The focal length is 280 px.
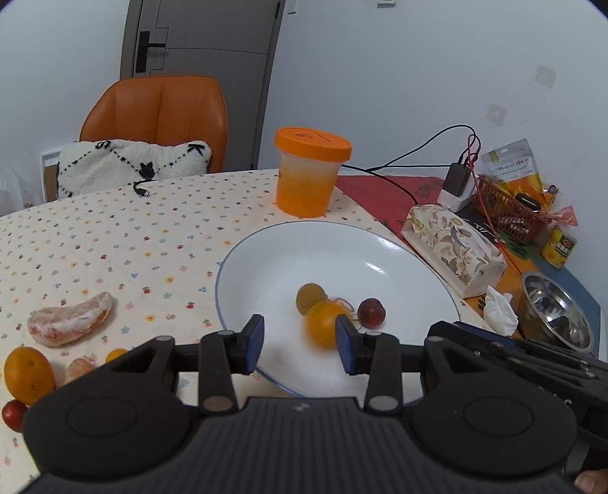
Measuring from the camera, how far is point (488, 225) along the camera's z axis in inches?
20.81

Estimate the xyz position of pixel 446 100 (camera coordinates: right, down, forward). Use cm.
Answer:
(44.2, -46.8, 69.0)

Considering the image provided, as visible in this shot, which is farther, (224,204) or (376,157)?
(376,157)

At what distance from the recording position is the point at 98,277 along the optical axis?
222 mm

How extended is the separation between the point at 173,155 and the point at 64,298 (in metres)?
0.573

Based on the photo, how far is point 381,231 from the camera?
37.8cm

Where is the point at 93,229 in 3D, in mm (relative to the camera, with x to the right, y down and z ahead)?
(-254, -30, 277)

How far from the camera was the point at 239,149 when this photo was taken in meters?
1.676

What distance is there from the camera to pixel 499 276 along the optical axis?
0.306 m

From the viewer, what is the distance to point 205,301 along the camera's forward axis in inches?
9.12

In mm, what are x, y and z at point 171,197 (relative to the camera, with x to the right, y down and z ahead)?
(-184, -80, 367)

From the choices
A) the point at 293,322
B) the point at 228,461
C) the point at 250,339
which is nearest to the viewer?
the point at 228,461

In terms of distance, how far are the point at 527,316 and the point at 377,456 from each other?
327 mm

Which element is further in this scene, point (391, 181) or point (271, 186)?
point (391, 181)

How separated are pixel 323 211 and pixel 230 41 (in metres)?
1.448

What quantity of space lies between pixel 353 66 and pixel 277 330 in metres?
1.129

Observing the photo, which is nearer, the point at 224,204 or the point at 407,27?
the point at 224,204

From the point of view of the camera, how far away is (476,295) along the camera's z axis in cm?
30.1

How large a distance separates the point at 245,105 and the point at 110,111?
3.419 feet

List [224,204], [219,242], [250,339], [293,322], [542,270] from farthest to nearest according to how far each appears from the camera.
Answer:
[542,270] > [224,204] > [219,242] > [293,322] > [250,339]

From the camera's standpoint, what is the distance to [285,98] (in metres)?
1.385

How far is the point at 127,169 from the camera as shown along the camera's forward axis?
61.4cm

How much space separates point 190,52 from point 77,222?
1.379m
